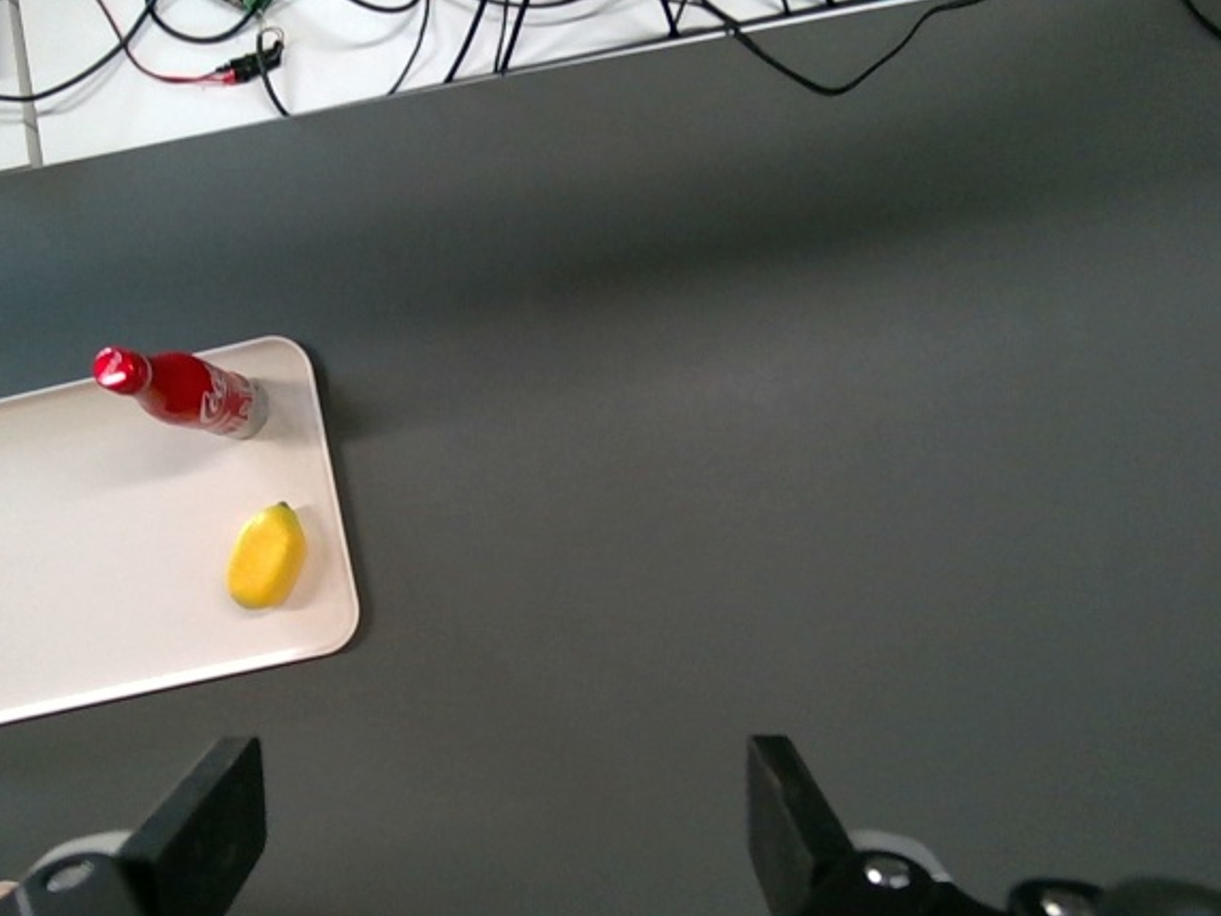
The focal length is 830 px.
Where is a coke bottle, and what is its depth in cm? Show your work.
Location: (180, 389)
Edge pixels: (170, 423), (186, 352)
Span in the image = sqrt((186 - 170)**2 + (423 - 352)**2) = 73 px
Real span ~ 5.0 cm
Depth = focal length * real span / span in the image = 830 * 5.0 / 73 = 56.8 cm
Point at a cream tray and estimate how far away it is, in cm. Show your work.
Location: (28, 573)
Edge pixels: (83, 381), (150, 693)
Span in the image = sqrt((150 - 83)**2 + (693 - 381)**2) = 319 px
Real span ~ 27.0 cm
Depth = focal length * real span / span in the image = 830 * 27.0 / 319 = 70.3 cm
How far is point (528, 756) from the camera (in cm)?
66.5
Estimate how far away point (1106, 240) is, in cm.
67.7
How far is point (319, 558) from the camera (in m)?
0.681
